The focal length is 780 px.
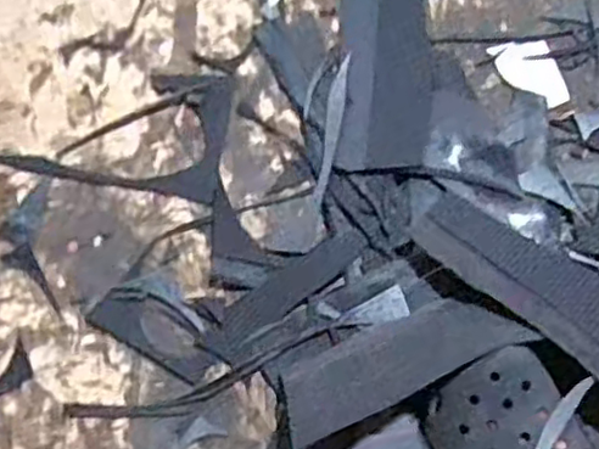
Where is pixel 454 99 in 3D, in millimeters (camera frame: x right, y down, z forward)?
(131, -106, 655)

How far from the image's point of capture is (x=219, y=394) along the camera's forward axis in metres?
0.595

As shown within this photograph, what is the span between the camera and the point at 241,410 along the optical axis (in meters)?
0.588

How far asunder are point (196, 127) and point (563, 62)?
321 mm

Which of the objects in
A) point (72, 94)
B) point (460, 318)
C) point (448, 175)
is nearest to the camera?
point (460, 318)

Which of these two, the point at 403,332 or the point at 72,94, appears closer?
the point at 403,332

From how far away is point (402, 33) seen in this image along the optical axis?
0.692m

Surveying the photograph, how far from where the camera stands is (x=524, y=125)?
63.4 centimetres

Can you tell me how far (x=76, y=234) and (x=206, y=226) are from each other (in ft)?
0.353

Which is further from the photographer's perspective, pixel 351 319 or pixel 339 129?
pixel 339 129

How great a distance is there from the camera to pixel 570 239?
60.7 centimetres

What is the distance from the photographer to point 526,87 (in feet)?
2.174

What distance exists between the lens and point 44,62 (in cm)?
71.7

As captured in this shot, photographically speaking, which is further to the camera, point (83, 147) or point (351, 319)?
point (83, 147)

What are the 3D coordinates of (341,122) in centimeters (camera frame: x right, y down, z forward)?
(3.5, -8.6, 65.8)

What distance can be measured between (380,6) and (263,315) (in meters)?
0.303

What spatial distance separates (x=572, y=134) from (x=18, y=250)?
1.526 feet

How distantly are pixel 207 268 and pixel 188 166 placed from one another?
0.310 ft

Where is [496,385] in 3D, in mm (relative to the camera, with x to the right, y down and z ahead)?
(132, 108, 520)

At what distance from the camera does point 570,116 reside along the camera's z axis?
647mm

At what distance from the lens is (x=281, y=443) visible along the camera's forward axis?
0.573 metres

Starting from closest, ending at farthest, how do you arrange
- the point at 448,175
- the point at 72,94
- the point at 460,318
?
the point at 460,318, the point at 448,175, the point at 72,94

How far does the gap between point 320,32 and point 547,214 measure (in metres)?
0.257
